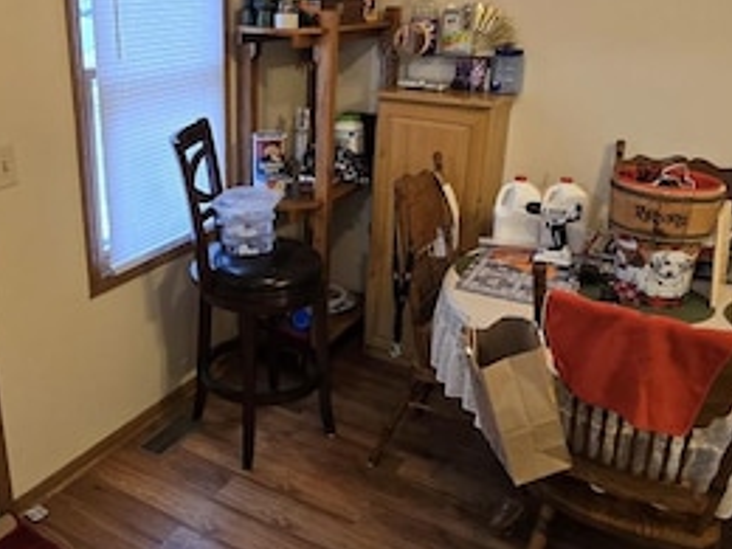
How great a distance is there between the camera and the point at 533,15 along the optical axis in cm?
275

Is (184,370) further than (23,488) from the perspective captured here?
Yes

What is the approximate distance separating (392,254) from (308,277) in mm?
704

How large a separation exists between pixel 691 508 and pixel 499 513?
786 mm

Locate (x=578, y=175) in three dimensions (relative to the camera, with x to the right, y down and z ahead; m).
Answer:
(0.80, -0.40, 2.86)

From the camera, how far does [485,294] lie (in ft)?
6.65

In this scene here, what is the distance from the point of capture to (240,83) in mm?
2691

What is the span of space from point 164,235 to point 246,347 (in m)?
0.54

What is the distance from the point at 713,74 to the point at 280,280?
1.65m

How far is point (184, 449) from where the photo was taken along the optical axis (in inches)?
100.0

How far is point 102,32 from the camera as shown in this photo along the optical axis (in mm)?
2037

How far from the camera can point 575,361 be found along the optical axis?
4.96 ft

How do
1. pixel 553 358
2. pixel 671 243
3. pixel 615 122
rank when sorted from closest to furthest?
pixel 553 358, pixel 671 243, pixel 615 122

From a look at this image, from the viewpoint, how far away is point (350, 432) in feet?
8.90

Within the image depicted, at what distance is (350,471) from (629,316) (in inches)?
52.7

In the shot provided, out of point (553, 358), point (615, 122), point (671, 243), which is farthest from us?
point (615, 122)

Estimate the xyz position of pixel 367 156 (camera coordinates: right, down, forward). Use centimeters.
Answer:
(-2, -53, 310)

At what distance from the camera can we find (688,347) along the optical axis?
1414 mm

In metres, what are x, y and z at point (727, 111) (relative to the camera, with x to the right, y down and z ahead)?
(1.22, -0.58, 2.59)

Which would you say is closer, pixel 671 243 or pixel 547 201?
pixel 671 243

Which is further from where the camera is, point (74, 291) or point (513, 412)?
point (74, 291)

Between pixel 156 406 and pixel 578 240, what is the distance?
1.63m

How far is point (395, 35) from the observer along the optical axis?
292 cm
